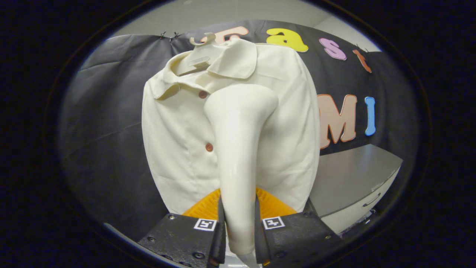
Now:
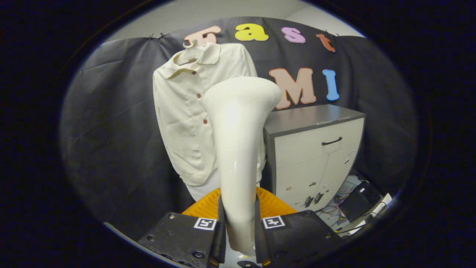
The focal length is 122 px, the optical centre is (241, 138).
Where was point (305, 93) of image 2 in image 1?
[346, 128]
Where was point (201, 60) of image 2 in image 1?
[218, 67]
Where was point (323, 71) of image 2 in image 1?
[365, 99]
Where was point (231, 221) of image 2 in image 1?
moved
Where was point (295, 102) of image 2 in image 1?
[335, 140]
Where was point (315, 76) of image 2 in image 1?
[359, 105]
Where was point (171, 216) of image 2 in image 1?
on the gripper
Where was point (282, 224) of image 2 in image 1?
on the gripper
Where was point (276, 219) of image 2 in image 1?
on the gripper
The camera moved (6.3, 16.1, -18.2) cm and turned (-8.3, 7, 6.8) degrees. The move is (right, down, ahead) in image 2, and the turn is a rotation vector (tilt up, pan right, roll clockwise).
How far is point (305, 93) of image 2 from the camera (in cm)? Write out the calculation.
Match in image 1: (346, 128)
Lens distortion: too large to triangulate
Depth ~ 72.2 cm
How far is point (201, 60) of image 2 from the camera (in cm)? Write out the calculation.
Match in image 1: (218, 67)
Lens distortion: too large to triangulate
Depth ~ 32.4 cm
